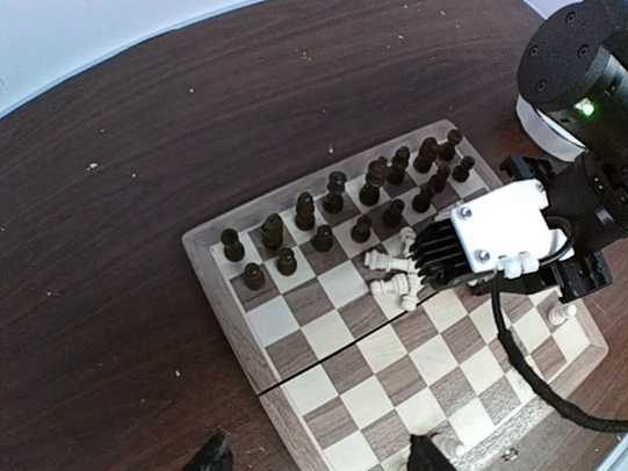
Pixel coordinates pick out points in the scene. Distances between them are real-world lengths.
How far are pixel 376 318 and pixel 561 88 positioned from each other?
208mm

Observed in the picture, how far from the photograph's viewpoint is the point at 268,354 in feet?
0.906

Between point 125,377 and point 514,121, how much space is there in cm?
49.6

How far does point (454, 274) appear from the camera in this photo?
0.630ft

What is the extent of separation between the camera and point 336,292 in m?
0.298

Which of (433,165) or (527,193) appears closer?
(527,193)

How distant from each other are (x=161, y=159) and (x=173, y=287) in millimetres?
137

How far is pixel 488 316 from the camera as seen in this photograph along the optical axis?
0.295 meters

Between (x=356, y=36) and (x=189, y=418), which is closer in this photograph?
(x=189, y=418)

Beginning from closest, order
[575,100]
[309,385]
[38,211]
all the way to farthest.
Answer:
[575,100], [309,385], [38,211]

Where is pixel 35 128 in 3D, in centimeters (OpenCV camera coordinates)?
(-34.6, -13.7, 39.2)

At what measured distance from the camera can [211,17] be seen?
1.566 ft

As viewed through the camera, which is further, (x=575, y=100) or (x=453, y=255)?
(x=453, y=255)

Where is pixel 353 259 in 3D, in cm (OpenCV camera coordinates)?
(3.1, 1.9, 31.0)

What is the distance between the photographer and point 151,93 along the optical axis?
41.2cm

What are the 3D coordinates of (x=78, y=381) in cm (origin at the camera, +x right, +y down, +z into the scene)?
(-20.4, 12.3, 28.0)

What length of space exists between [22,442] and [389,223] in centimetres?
38.6

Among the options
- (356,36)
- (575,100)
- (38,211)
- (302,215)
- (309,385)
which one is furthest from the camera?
(356,36)

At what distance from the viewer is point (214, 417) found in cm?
27.7

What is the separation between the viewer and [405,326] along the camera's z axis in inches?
11.38

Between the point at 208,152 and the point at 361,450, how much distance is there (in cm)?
30.4

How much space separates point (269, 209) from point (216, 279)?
7.3cm

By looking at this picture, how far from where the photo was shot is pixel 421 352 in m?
0.281
